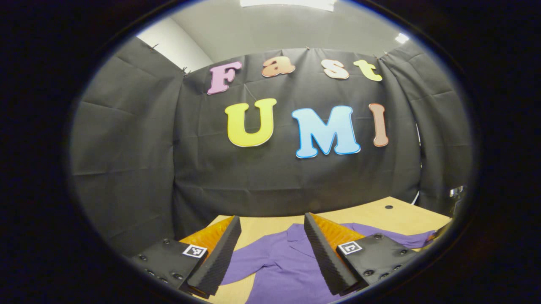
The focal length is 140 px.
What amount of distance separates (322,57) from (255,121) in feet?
3.037

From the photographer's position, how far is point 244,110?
88.3 cm

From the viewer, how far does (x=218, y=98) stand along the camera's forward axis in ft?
3.143

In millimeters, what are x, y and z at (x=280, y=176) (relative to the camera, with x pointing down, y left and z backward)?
(145, -58, -763)

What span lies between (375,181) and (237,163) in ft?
3.031

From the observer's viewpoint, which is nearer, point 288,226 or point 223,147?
point 288,226

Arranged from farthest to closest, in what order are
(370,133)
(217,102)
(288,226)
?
(217,102), (370,133), (288,226)

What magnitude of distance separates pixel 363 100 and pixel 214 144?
1117 mm

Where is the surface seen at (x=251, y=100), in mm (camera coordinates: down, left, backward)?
(-434, 136, -889)

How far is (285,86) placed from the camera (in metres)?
0.854

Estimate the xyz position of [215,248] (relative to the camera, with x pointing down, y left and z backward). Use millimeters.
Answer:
(81, 42, -72)

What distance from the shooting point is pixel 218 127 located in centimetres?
90.2

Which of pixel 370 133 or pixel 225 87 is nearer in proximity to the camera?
pixel 370 133

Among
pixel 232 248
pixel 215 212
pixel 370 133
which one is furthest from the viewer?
pixel 215 212

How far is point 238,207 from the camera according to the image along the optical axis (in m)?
0.792

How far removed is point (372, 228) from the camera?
0.386m

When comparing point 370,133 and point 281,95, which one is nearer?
point 370,133

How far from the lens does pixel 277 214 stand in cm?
74.7

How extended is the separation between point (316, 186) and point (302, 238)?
1.167 ft

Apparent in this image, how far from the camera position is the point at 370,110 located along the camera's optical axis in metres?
0.697

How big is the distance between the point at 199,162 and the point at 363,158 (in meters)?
1.101

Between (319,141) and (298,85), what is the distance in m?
0.495

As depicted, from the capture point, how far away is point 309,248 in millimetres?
362
